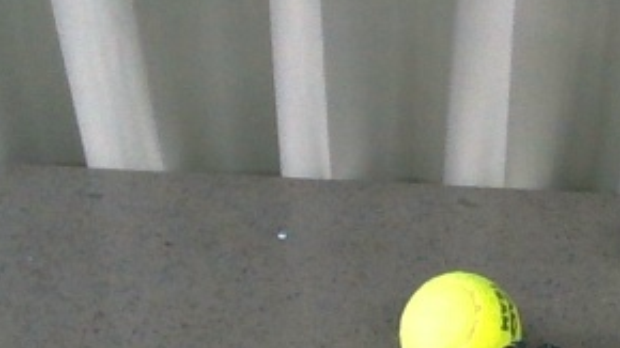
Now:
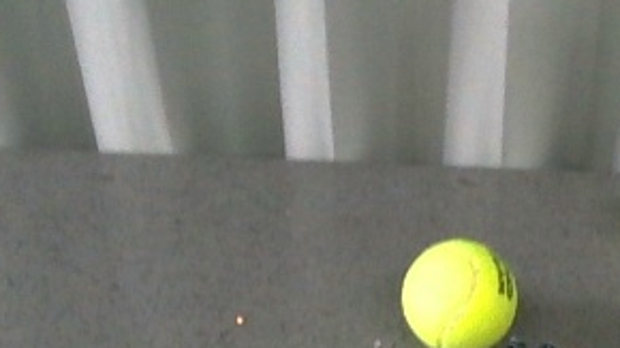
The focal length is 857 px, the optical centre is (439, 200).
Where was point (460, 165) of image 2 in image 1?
[461, 185]
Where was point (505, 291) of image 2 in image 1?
[509, 327]
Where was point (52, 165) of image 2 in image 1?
[38, 182]
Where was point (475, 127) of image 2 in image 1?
[477, 145]
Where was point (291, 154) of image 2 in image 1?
[287, 172]
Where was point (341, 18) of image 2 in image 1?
[339, 33]
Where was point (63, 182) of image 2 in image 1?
[49, 201]
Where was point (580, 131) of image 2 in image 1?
[586, 150]
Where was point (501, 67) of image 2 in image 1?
[505, 85]
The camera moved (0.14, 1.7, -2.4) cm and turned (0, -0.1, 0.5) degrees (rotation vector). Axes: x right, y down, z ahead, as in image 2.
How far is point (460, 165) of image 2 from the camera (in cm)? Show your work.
Match in image 1: (461, 185)
Lens distortion: small
Without the rotation = (461, 185) rotated by (0, 0.1, -0.5) degrees = (462, 185)
Parallax in y = 185 - 165 = 20 px
Pixels from centre = 185 - 200 = -15 px
Depth = (focal length × move down - pixels from centre × move ahead) / parallax = (857 × 1.7 - (-15) × (-2.4)) / 20 = (1456.9 - 36) / 20 = 1420.9 / 20 = 71.0 cm
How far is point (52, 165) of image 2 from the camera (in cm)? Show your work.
Match in image 1: (38, 182)
Lens distortion: small
Without the rotation = (38, 182) rotated by (0, 0.1, -0.5) degrees = (40, 186)
Parallax in y = 186 - 165 = 21 px
Pixels from centre = 186 - 200 = -14 px
Depth = (focal length × move down - pixels from centre × move ahead) / parallax = (857 × 1.7 - (-14) × (-2.4)) / 21 = (1456.9 - 33.6) / 21 = 1423.3 / 21 = 67.8 cm
